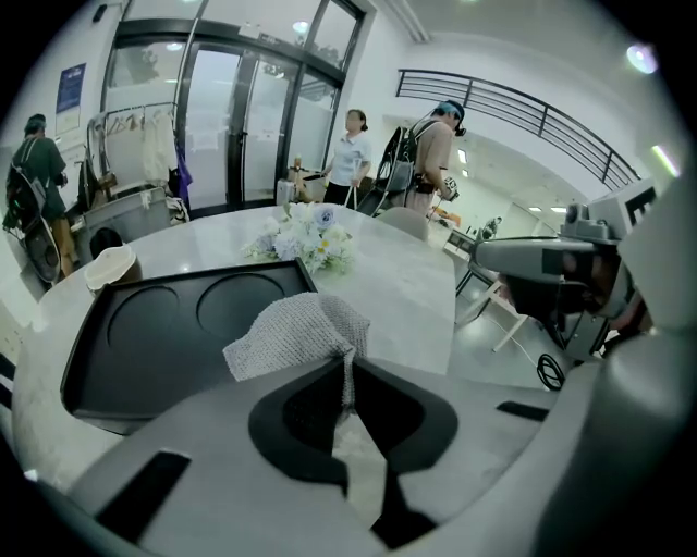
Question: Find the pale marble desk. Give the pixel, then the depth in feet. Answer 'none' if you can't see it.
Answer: (410, 288), 1 foot

